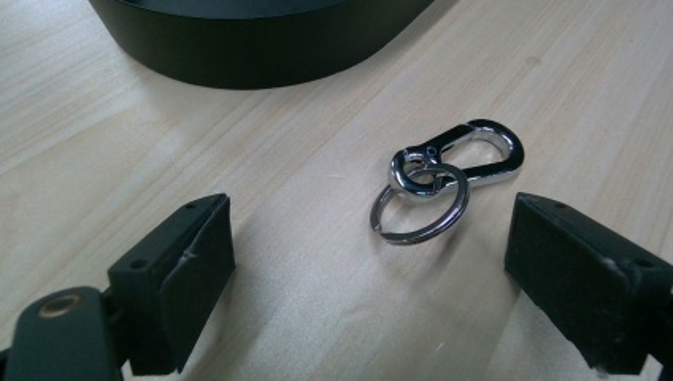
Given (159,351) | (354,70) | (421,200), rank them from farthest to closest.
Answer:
(354,70)
(421,200)
(159,351)

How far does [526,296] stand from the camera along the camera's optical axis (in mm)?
97

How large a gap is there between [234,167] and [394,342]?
0.074 m

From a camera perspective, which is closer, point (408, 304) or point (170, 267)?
point (170, 267)

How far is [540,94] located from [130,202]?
15.4cm

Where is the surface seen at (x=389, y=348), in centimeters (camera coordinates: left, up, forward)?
(-1.4, -4.2, 9.0)

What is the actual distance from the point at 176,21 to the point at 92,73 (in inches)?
2.18

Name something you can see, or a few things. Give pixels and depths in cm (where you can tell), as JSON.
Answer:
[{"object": "black oval tray", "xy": [237, 64], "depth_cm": 12.3}, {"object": "key ring", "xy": [445, 180]}]

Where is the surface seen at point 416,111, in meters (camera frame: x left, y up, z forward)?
(-0.031, 0.029, 0.129)

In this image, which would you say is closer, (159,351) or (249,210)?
(159,351)

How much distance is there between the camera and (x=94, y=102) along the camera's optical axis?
0.131 metres

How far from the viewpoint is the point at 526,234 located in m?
0.081

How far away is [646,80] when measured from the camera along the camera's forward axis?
139 mm

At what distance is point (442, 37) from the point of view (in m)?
0.150

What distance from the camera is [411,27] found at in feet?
0.503

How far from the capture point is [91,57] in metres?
0.142

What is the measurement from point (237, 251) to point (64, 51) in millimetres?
123

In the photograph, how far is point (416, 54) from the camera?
5.69 inches
